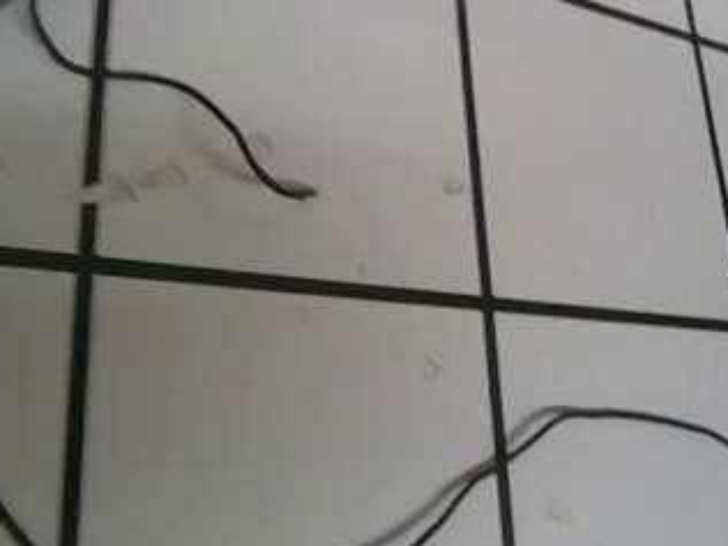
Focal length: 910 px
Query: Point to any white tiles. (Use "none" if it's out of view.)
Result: (x=277, y=415)
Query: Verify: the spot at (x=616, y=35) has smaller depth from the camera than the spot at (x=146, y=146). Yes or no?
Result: No
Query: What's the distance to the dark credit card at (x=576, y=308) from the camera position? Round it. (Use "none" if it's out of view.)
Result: none
